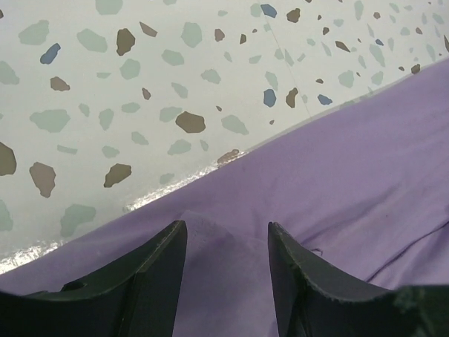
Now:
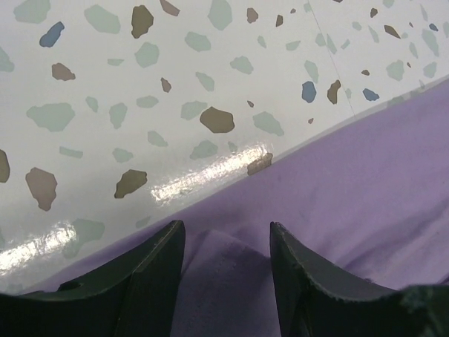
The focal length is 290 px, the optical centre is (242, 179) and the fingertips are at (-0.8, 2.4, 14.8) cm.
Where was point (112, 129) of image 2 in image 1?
[101, 130]
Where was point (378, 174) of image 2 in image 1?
[332, 166]
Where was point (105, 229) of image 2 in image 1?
[96, 213]
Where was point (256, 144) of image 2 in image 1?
[224, 142]
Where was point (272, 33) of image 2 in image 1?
[237, 50]
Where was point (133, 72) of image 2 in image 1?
[118, 83]
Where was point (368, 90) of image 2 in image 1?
[322, 96]
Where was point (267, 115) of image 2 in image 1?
[233, 118]
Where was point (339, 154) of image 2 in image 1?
[297, 150]
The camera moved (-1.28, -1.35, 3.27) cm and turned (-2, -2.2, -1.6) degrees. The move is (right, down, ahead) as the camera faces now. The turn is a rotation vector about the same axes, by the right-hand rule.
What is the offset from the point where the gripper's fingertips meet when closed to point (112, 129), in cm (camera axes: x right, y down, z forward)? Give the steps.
Same point in image 1: (101, 130)
Lens distortion: small
Without the rotation = (101, 130) rotated by (2, 2.2, 1.6) degrees = (115, 117)
Disparity in y = 117 − 129 = -12 px
Pixels from centre = 117 − 179 = -62 px
Depth = (focal length × move down − pixels from centre × move ahead) / disparity = (290 × (-1.35) − (-62) × 3.27) / (-12) = (-391.5 − (-202.74)) / (-12) = -188.76 / (-12) = 15.7 cm
Right of the camera = (x − centre x) × depth / focal length = (112 − 242) × 15.7 / 290 = -7.0 cm
Down from the camera = (y − centre y) × depth / focal length = (129 − 179) × 15.7 / 290 = -2.7 cm
Offset = (right, down, depth) − fingertips = (-7.0, -2.7, 15.7) − (-0.8, 2.4, 14.8) = (-6.2, -5.1, 0.9) cm
Would closing now pinch that exact spot? no
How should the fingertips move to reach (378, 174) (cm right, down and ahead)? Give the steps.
Same point in image 1: (332, 166)
Lens distortion: small
Without the rotation = (332, 166) rotated by (2, 2.2, 1.6) degrees = (345, 158)
Disparity in x = 345 − 378 = -33 px
Pixels from centre = 345 − 242 = 103 px
Depth = (focal length × move right − pixels from centre × move ahead) / disparity = (290 × (-1.28) − 103 × 3.27) / (-33) = (-371.2 − 336.81) / (-33) = -708.01 / (-33) = 21.5 cm
Right of the camera = (x − centre x) × depth / focal length = (378 − 242) × 21.5 / 290 = 10.1 cm
Down from the camera = (y − centre y) × depth / focal length = (174 − 179) × 21.5 / 290 = -0.4 cm
Offset = (right, down, depth) − fingertips = (10.1, -0.4, 21.5) − (-0.8, 2.4, 14.8) = (10.9, -2.8, 6.7) cm
Would closing now pinch that exact spot? no
